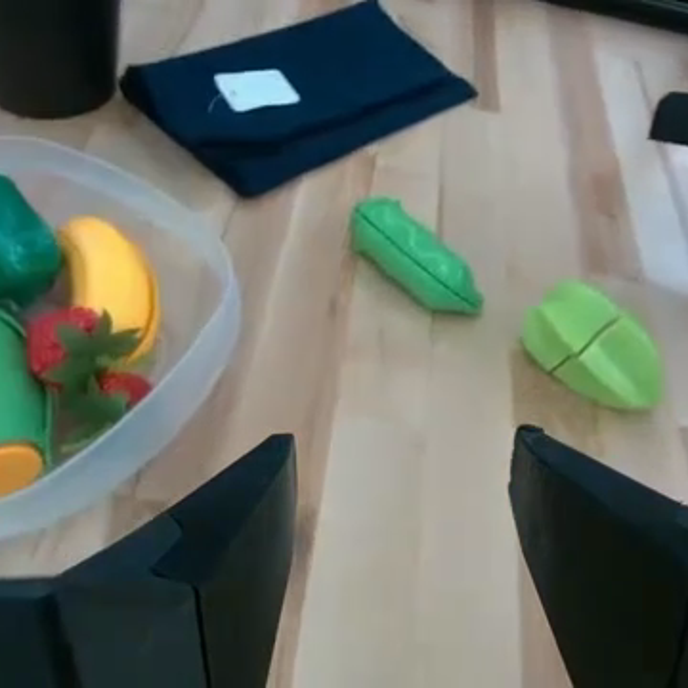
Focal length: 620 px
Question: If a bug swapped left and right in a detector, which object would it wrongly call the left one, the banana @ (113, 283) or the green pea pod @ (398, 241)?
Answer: the green pea pod

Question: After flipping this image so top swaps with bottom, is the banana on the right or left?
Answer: left

